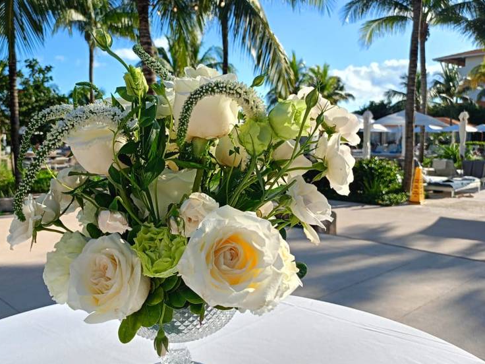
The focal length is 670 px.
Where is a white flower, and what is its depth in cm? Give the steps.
Pixel: (239, 262)
Edges: (189, 242), (300, 284)
Apparent size = √((300 − 189)² + (284 − 242)²) = 119 px
Real size ≈ 10.3 cm
Distance = focal length × real size / apparent size = 670 × 10.3 / 119 = 58.0 cm
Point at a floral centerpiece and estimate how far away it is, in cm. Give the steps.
Pixel: (182, 206)
Edges: (55, 301), (319, 95)
Apparent size = √((319 − 55)² + (301 − 95)²) = 335 px
Real size ≈ 32.7 cm
Distance = focal length × real size / apparent size = 670 × 32.7 / 335 = 65.4 cm
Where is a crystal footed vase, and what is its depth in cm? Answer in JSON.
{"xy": [179, 363], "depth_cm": 78.4}
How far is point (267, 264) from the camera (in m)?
0.578
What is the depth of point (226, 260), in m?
0.583
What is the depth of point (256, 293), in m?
0.585
